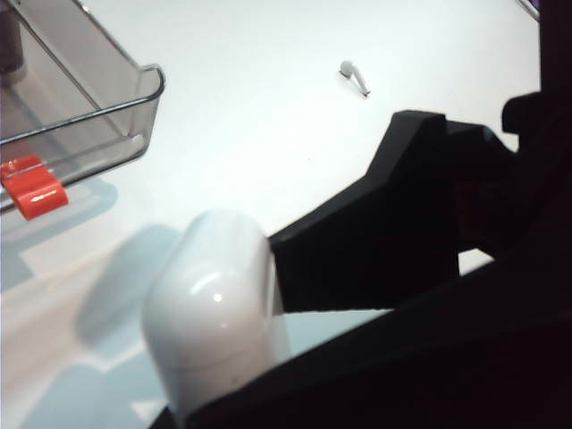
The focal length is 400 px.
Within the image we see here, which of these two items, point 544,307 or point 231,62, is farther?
point 231,62

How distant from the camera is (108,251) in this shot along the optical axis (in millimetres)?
221

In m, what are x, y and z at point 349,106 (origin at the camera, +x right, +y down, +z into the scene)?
(0.053, -0.105, 0.390)

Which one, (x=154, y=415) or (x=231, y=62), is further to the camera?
(x=231, y=62)

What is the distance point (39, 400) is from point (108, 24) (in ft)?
0.912

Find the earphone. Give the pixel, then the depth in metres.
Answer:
(355, 78), 0.424 metres

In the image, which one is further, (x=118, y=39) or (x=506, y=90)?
(x=506, y=90)

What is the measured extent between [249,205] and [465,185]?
0.581ft

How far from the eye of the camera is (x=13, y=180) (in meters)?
0.143

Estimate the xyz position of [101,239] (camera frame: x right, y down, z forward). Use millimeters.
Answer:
(-105, 13, 223)

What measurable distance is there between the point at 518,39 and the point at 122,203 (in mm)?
745

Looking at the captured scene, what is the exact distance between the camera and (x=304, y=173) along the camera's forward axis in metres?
0.315

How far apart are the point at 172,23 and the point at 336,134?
0.172 metres

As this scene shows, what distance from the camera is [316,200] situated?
303 mm

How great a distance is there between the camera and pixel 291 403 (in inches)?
2.44

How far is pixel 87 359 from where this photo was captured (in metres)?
0.188

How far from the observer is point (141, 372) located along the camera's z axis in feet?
0.637

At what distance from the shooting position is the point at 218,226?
0.264 ft
